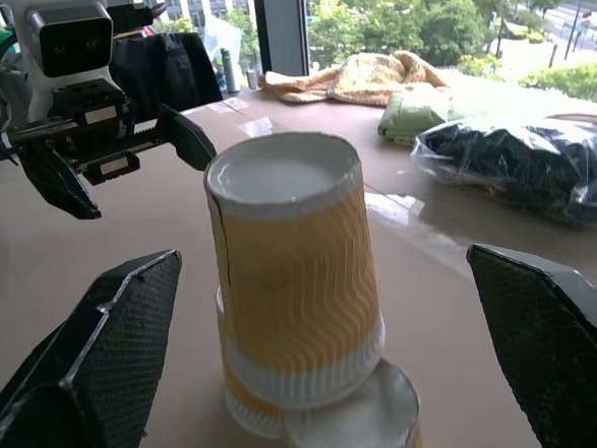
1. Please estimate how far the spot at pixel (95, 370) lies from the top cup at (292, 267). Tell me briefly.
Around 8.2 cm.
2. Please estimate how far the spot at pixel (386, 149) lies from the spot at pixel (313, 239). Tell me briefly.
Around 40.2 cm.
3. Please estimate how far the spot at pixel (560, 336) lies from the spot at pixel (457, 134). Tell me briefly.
Around 36.0 cm.
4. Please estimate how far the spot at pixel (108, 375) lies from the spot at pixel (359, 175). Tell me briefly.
Around 10.5 cm.
